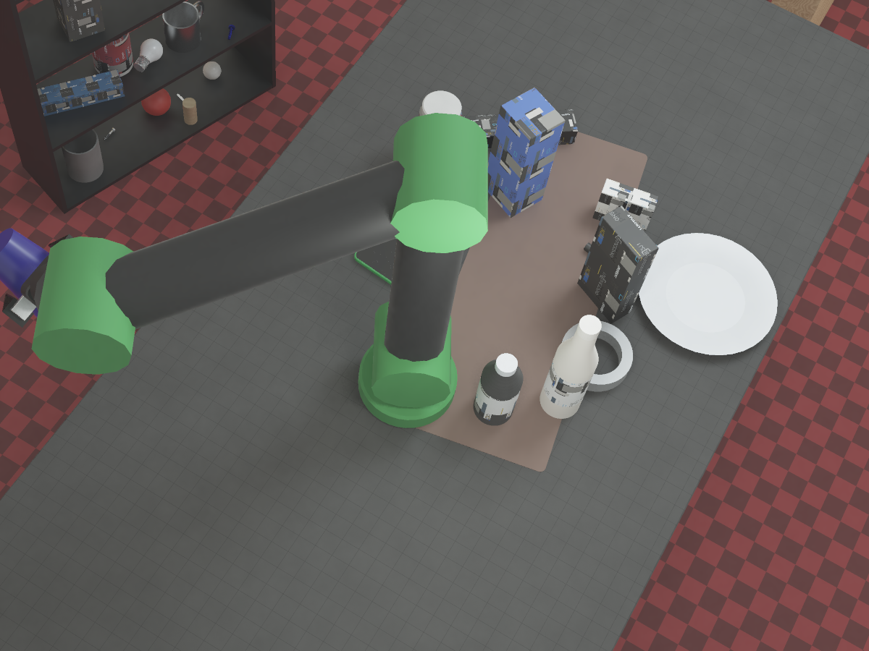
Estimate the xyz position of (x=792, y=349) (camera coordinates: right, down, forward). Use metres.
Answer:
(0.800, 0.054, 3.016)

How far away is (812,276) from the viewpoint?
3.12m

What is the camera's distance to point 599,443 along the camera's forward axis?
1.97 meters

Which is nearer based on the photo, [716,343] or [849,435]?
[716,343]

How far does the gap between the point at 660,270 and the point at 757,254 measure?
17.2 cm

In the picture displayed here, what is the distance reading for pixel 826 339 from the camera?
9.966ft

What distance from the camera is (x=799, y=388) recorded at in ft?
9.74

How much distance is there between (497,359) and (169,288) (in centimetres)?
53.3

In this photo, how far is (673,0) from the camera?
241.0 cm

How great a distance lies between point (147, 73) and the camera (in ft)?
9.61

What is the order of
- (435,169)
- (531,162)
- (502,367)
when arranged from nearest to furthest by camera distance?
(435,169) < (502,367) < (531,162)

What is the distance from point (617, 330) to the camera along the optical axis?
203.6cm

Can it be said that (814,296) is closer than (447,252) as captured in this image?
No

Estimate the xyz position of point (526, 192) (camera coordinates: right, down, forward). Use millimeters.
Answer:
(144, -208, 2106)

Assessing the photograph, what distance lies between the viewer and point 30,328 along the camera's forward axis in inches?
112.66

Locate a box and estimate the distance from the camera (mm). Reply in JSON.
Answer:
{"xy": [523, 151], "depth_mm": 2004}

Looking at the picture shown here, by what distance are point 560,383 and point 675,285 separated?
0.33 meters

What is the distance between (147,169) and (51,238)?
0.896 feet
